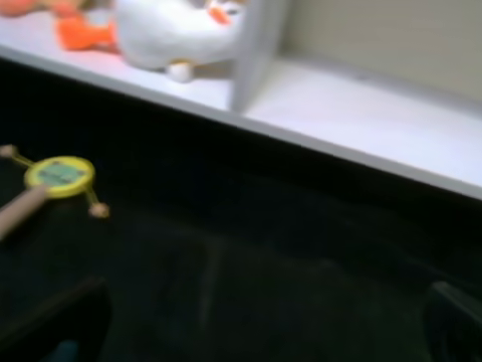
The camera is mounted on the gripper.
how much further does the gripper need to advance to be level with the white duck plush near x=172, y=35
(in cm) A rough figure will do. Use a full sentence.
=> The approach-axis offset between the TCP and the white duck plush near x=172, y=35 is 23 centimetres.
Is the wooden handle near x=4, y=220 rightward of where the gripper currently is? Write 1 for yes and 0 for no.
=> 0
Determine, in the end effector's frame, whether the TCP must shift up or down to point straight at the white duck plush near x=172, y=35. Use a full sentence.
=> In the end effector's frame, pointing straight at the white duck plush near x=172, y=35 requires the gripper to move up.
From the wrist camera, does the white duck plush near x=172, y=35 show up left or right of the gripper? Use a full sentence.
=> Horizontally, the white duck plush near x=172, y=35 is offset from the gripper to the left.
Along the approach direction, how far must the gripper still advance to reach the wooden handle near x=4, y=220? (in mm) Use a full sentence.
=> Depth-wise, along the approach, the wooden handle near x=4, y=220 lies in front of the fingers by 127 millimetres.
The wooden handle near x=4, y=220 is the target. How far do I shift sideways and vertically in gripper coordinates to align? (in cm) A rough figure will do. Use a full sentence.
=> To line the gripper up with the wooden handle near x=4, y=220 in its own frame, it should move 20 centimetres to the left and 7 centimetres down.
